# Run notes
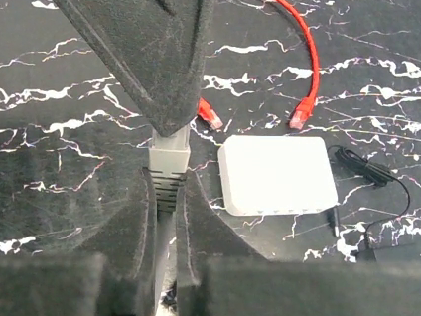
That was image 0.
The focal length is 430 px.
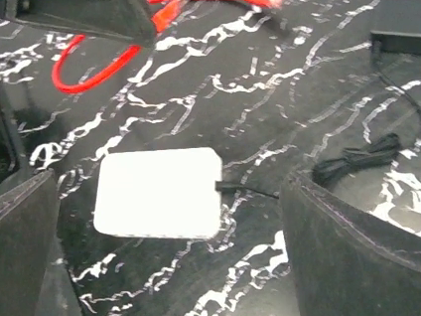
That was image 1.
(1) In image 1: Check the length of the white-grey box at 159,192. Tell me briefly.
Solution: It comes to about 0.105 m.
